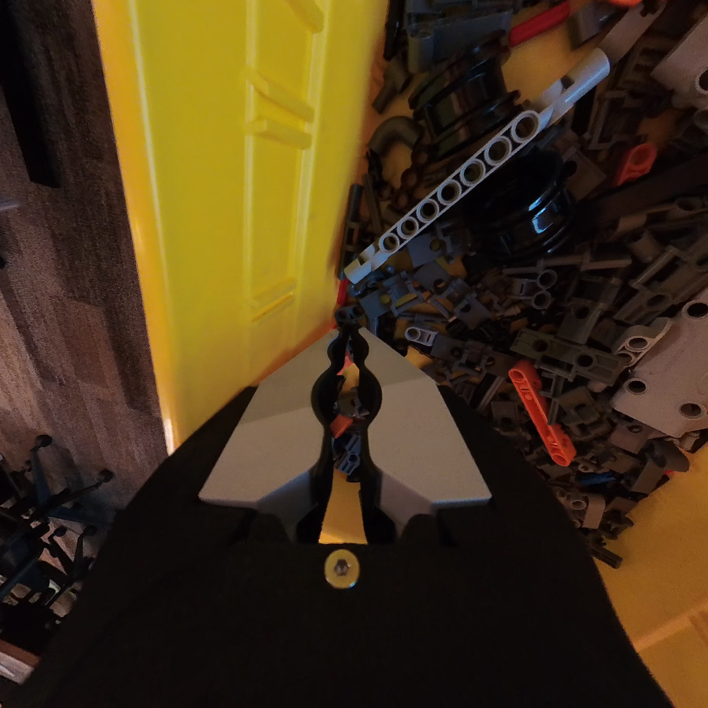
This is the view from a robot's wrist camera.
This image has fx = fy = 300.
Compared with the spot at (394, 98), is the spot at (439, 347) closer to the camera? True or false? -> false
Depth of the spot at (447, 277) from the viewer? -> The depth of the spot at (447, 277) is 5.1in.
How far from the camera would you say the spot at (680, 330) is? -> The spot at (680, 330) appears at a camera distance of 4.2in.
I'd like to know which is nearer the camera: the spot at (687, 558) or the spot at (591, 330). -> For the spot at (687, 558) versus the spot at (591, 330), closer to the camera is the spot at (591, 330).
